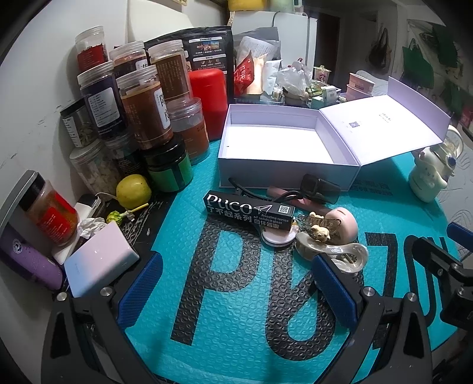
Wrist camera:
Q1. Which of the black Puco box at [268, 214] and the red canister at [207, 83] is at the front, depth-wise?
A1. the black Puco box

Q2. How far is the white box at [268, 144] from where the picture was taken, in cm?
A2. about 36.0 cm

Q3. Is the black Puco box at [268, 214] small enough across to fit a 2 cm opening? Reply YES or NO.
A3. NO

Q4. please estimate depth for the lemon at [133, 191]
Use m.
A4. about 0.238 m

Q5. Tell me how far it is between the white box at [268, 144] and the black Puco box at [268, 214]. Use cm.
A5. about 20.4 cm

